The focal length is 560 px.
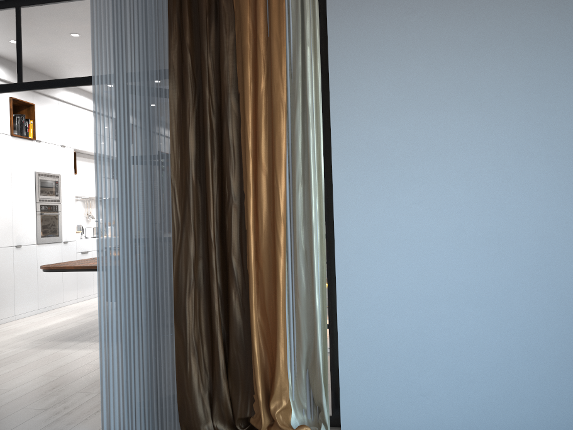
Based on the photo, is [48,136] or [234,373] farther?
[48,136]

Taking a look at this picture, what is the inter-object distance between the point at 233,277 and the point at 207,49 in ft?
4.06

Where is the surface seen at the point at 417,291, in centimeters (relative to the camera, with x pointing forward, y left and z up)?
(293, -69, -40)

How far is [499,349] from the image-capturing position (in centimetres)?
286

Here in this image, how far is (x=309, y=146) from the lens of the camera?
291 centimetres

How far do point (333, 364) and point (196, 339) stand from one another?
0.82m

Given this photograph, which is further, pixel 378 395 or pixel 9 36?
pixel 9 36

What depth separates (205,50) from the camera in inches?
118

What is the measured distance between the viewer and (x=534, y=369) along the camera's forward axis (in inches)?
111

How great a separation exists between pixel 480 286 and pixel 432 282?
24 centimetres

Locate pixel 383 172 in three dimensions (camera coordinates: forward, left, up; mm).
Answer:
(2964, -512, 227)

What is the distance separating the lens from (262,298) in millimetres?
2985

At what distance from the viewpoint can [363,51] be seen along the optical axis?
2982 millimetres

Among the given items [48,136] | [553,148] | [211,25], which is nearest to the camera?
[553,148]

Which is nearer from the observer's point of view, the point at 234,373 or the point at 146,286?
the point at 234,373

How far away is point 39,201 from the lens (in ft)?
27.1

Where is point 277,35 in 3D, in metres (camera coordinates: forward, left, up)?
(2.97, 0.05, 0.96)

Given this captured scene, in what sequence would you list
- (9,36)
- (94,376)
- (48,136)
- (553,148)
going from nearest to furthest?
(553,148) → (9,36) → (94,376) → (48,136)

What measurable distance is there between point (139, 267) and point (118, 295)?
204mm

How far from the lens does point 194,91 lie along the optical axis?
3.02 metres

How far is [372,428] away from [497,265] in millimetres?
1076

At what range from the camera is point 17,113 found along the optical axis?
7637 mm

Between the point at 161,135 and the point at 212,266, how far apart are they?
82cm
